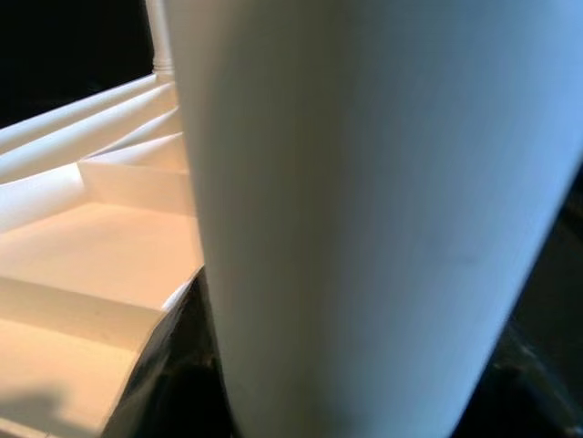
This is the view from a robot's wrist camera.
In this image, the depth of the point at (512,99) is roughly 4.7 centimeters.
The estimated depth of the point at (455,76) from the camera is 4.4 centimeters.
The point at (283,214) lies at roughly 5.2 centimeters from the camera.
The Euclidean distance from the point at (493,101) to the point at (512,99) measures 0.3 centimeters.
